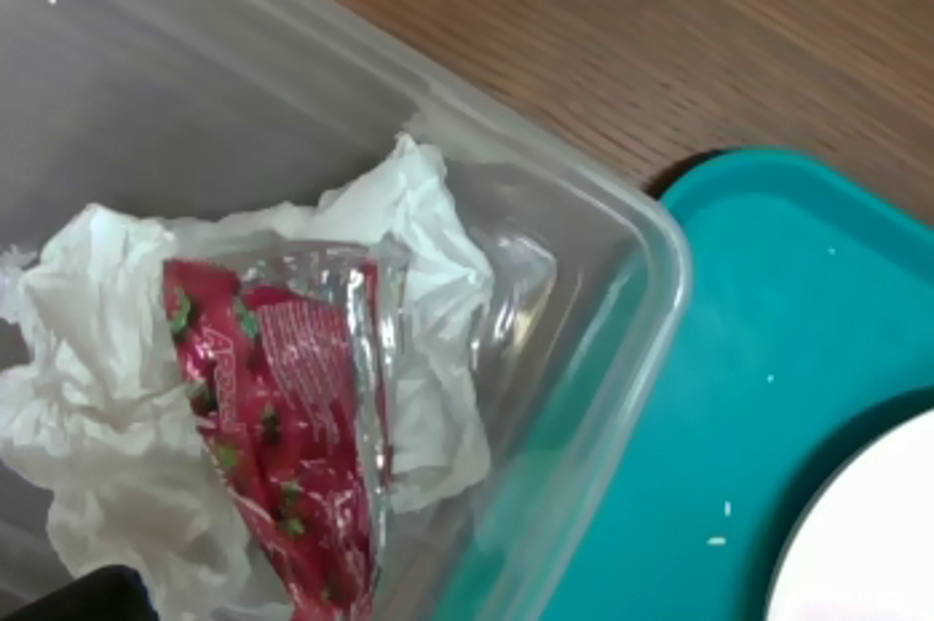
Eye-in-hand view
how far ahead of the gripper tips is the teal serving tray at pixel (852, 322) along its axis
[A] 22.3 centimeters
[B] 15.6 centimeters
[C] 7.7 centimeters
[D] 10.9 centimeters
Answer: A
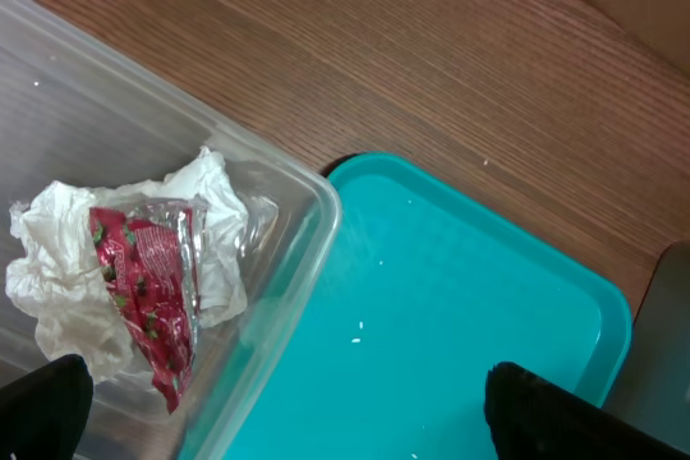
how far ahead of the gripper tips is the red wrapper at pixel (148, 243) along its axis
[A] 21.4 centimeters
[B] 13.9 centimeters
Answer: B
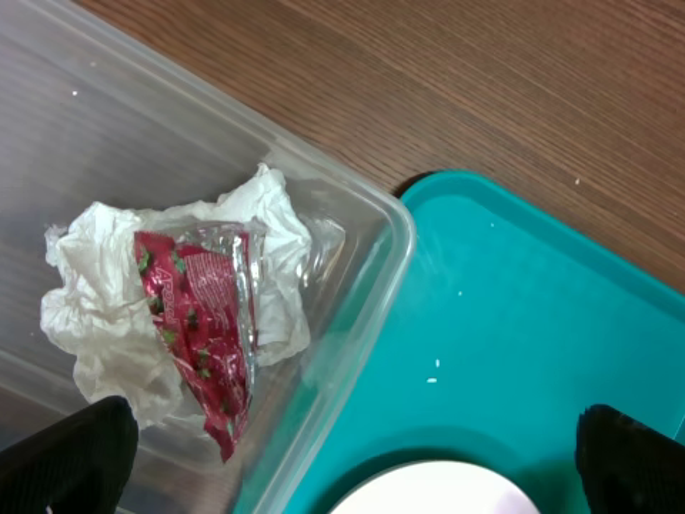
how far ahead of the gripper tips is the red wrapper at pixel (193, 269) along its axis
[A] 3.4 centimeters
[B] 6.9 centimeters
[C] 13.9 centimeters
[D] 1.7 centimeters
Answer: C
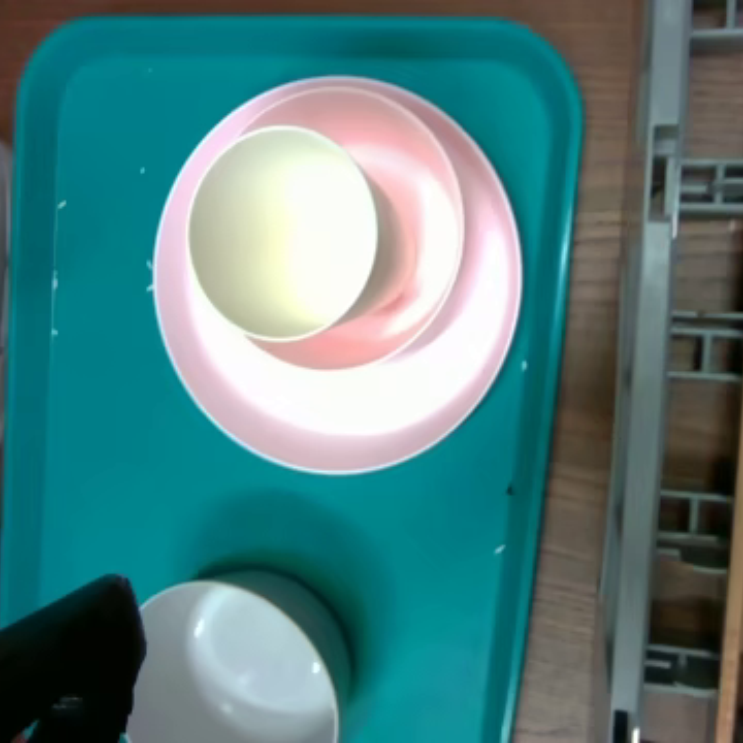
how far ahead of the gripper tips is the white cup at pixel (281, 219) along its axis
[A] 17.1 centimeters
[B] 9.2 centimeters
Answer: A
